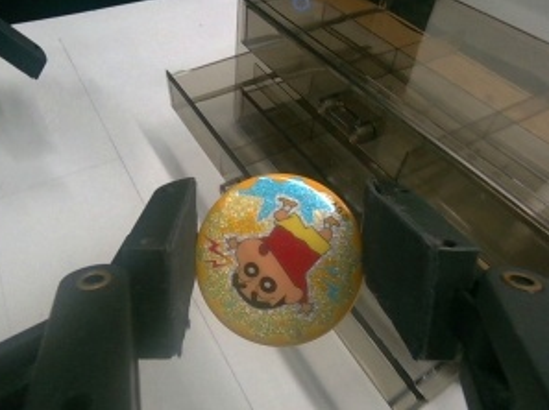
Q1. To pick up the round cartoon badge at (x=280, y=270), how wide is it across? Roughly is fine.
A1. 4 centimeters

